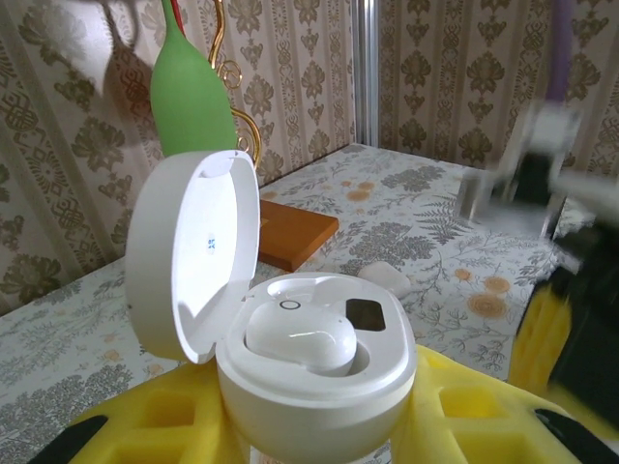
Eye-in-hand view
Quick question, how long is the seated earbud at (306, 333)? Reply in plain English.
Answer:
around 0.8 inches
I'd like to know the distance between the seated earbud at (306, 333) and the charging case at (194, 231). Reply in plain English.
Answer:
I'd say 1.4 inches.
